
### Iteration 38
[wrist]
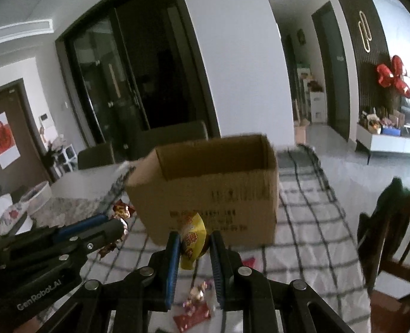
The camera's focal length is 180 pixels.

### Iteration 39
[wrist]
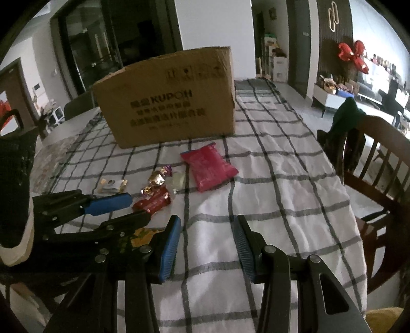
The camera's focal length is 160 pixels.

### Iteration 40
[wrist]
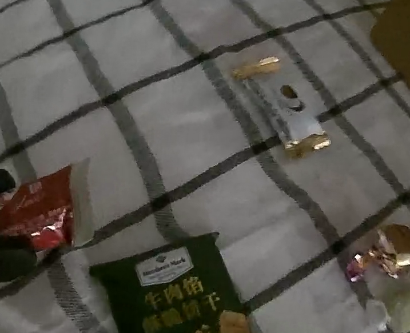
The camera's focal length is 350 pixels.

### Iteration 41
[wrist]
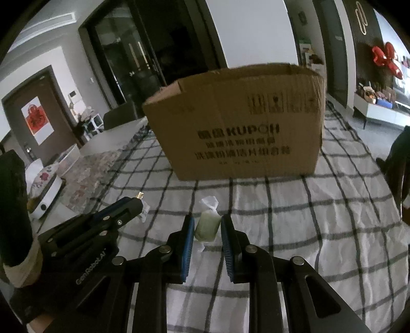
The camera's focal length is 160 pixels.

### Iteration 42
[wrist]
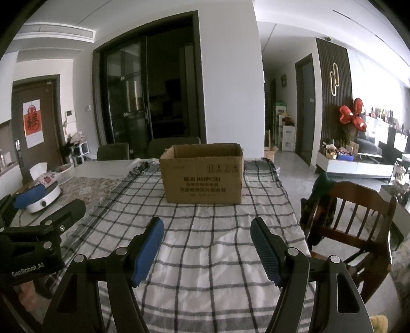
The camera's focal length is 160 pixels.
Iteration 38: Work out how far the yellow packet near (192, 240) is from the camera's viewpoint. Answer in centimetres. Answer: 10.4 cm
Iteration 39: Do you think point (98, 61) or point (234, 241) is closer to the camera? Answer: Point (234, 241)
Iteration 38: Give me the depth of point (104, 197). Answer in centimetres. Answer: 56.2 cm
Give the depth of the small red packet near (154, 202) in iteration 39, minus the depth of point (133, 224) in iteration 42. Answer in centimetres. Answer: -21.6 cm
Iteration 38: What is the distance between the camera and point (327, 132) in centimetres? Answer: 248.0 cm
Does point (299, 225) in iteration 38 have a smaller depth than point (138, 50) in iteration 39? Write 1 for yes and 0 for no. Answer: 1
